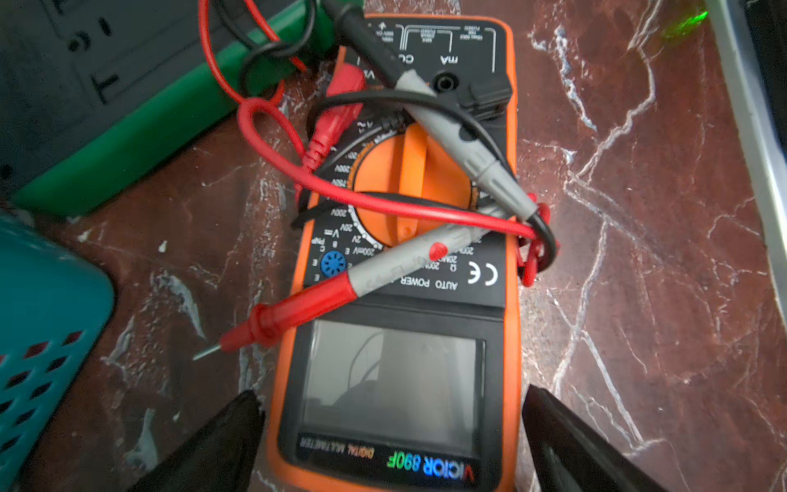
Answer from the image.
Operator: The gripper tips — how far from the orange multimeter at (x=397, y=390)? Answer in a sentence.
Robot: The gap between the jaw tips and the orange multimeter at (x=397, y=390) is about 10 millimeters.
